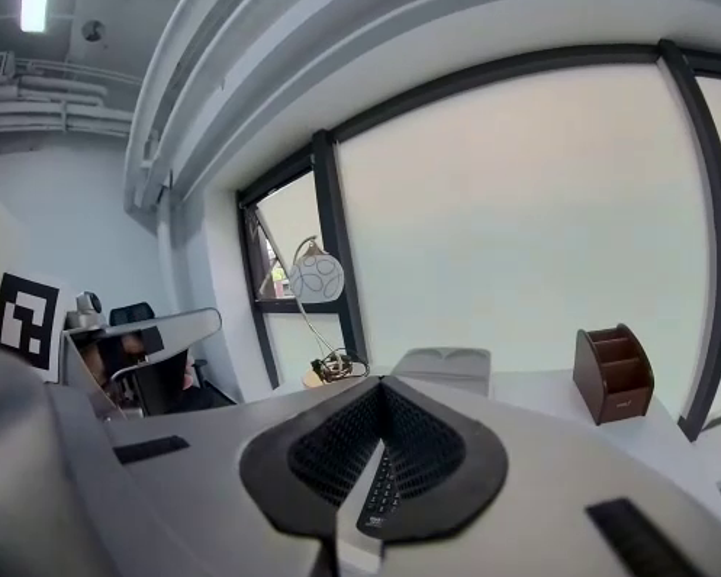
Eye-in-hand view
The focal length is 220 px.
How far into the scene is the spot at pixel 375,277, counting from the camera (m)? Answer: ~1.018 m
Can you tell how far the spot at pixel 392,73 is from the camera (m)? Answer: ~0.598 m
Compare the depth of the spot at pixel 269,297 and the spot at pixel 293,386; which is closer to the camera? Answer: The spot at pixel 293,386
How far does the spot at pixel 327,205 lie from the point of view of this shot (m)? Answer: ~0.995 m
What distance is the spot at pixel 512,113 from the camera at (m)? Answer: ~0.549 m
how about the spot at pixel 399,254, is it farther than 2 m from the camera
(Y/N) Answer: N
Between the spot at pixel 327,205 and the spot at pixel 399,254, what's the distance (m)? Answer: ~0.419 m
